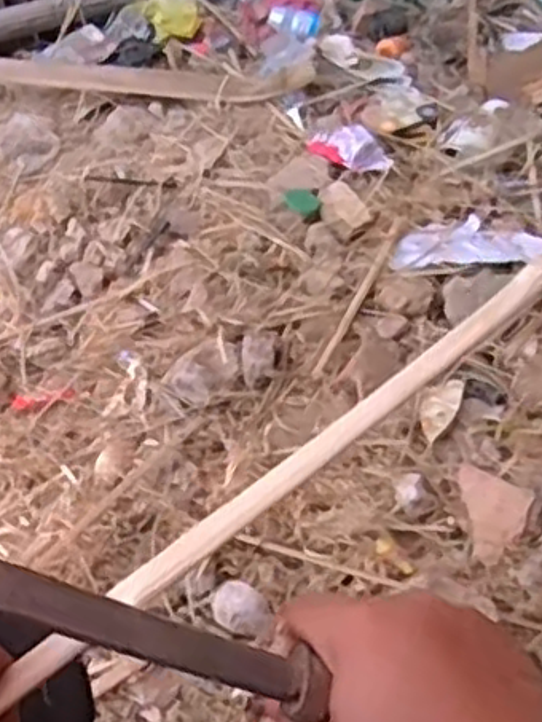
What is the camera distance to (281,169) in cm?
121.1

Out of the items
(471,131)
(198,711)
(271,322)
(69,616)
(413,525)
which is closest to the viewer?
(69,616)

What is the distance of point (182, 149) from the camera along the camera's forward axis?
1.258m

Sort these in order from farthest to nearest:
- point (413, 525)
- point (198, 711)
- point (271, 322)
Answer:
point (271, 322) → point (413, 525) → point (198, 711)

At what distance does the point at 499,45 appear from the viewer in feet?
4.458

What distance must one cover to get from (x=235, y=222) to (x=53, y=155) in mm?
286

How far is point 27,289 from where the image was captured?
1106mm

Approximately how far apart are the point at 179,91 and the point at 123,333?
0.450m

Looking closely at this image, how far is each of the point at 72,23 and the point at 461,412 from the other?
878mm

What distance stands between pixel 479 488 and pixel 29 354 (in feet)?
1.681

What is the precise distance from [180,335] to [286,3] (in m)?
0.662

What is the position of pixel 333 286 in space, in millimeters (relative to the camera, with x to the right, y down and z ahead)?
(72, -86, 1084)

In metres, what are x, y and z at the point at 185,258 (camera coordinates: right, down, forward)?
(-0.102, -0.122, 1.115)

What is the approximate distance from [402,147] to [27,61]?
1.910 ft

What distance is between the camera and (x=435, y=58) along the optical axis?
1356mm

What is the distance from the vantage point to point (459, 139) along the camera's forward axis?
1235 mm

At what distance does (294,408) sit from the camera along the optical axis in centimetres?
96.7

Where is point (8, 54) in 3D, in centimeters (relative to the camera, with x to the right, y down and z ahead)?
(-39.5, -46.0, 140.4)

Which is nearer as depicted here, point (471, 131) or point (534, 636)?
point (534, 636)

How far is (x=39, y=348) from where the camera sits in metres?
1.051

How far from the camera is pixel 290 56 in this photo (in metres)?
1.324

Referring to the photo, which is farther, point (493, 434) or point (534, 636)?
point (493, 434)
